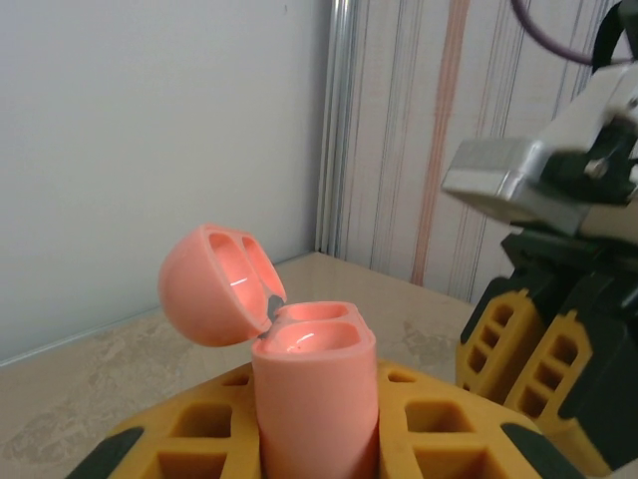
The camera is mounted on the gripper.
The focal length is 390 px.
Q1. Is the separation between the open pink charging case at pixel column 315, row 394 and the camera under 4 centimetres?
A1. no

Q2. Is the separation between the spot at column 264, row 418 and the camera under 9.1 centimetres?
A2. yes

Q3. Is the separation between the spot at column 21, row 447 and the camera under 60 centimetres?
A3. yes

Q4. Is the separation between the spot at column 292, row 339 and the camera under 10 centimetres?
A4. yes

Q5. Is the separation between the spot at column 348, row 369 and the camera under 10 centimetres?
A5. yes

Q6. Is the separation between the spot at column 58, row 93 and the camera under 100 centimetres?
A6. yes

